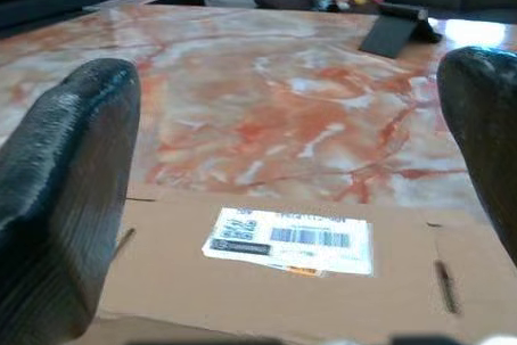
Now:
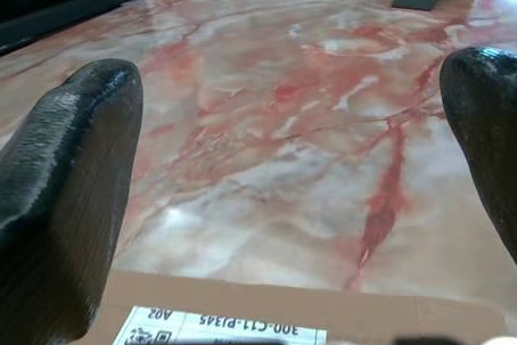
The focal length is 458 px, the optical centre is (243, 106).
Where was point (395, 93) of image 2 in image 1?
[360, 145]
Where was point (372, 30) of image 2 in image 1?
[339, 73]
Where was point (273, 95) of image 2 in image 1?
[238, 134]
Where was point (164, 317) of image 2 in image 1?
out of view
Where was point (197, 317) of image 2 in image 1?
out of view
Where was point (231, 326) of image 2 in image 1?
out of view
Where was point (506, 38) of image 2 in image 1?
hidden
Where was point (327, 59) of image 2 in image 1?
[293, 100]
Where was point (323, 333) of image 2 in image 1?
out of view
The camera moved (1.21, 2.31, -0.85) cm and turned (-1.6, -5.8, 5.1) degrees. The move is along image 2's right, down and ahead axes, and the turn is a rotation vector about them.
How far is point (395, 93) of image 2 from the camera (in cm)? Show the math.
Match in image 1: (360, 145)
Lens distortion: small
Corrected for the turn = (360, 145) rotated by (1.6, 5.8, -5.1) degrees = (413, 120)
Parallax in y = 120 - 93 = 27 px
Pixels from centre = 120 - 106 = 14 px
Depth = (focal length * move down - pixels from centre * move ahead) / parallax = (458 * 2.31 - 14 * (-0.85)) / 27 = (1057.98 - (-11.9)) / 27 = 1069.88 / 27 = 39.6 cm
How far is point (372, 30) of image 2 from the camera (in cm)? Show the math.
Match in image 1: (339, 73)
Lens distortion: small
Corrected for the turn = (339, 73) rotated by (1.6, 5.8, -5.1) degrees = (385, 48)
Parallax in y = 48 - 30 = 18 px
Pixels from centre = 48 - 106 = -58 px
Depth = (focal length * move down - pixels from centre * move ahead) / parallax = (458 * 2.31 - (-58) * (-0.85)) / 18 = (1057.98 - 49.3) / 18 = 1008.68 / 18 = 56.0 cm
